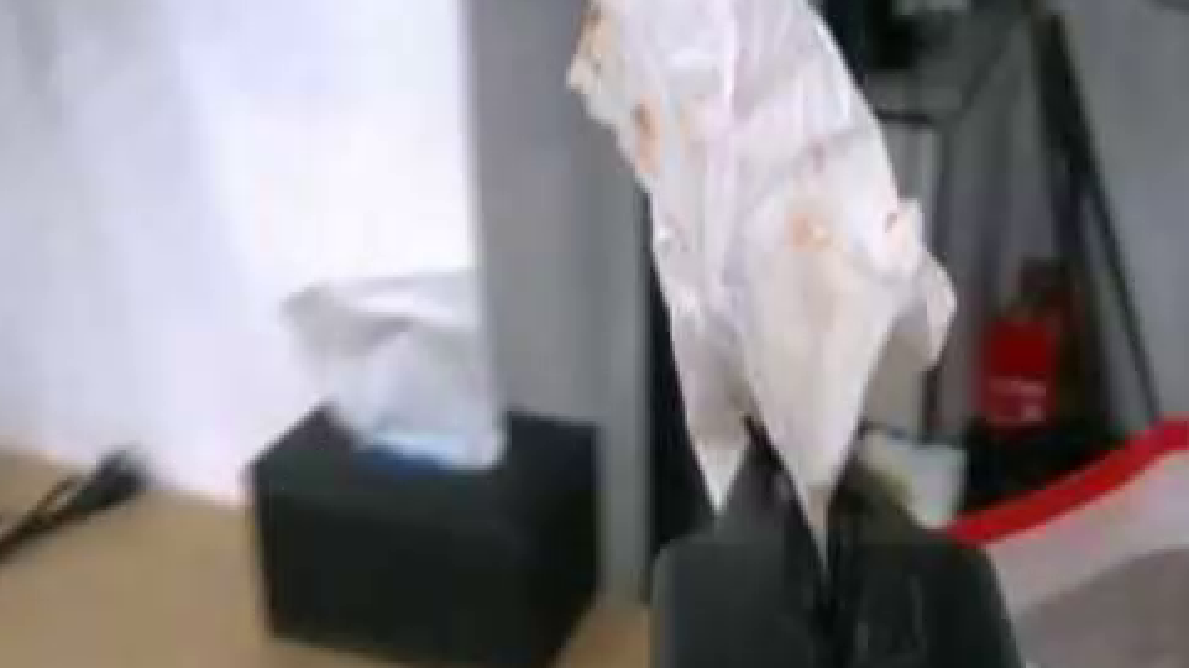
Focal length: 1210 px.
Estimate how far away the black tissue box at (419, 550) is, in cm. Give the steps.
Physical span ≈ 22.3 cm
Endpoints: (257, 549), (595, 553)
Span in the image = √((595 - 257)² + (553 - 549)²) = 338 px
Distance from the camera = focal length · physical span / span in the image = 1210 · 22.3 / 338 = 79.8 cm
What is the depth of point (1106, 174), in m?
2.965
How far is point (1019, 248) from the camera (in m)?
3.121
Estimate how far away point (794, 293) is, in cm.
12.4
